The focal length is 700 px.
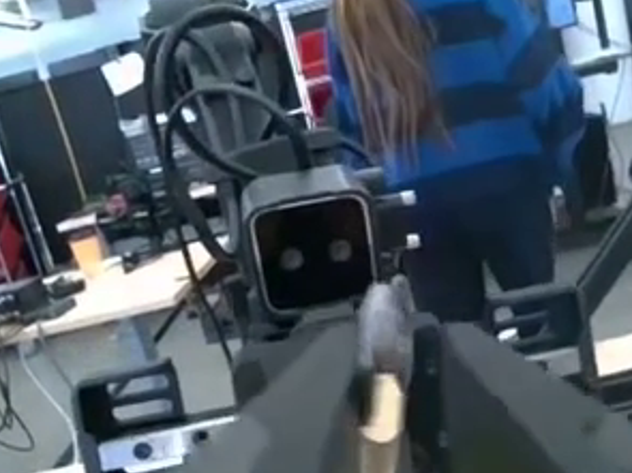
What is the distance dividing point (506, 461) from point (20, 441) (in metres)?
2.708

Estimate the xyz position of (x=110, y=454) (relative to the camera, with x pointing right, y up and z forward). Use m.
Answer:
(-0.069, -0.074, 0.236)

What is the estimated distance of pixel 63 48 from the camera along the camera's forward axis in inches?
176.89

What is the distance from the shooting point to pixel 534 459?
72mm

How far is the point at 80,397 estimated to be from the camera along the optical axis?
0.243 m

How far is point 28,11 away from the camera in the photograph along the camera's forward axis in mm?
4437

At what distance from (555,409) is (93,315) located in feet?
6.001

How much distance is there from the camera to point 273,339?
236 millimetres

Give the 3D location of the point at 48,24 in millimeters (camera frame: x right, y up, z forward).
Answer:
(-1695, 1347, 4461)

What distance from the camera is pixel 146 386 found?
24.6 centimetres

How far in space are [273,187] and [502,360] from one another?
6.96 inches

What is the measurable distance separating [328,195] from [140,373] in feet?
0.300

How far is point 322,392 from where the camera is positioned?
0.082 meters

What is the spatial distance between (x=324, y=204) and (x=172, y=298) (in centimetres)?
159.4

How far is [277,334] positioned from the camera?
240 mm

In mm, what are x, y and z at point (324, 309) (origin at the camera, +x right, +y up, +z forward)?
(3, -26, 249)

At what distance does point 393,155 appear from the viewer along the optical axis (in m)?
1.427

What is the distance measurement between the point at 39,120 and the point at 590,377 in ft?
15.633
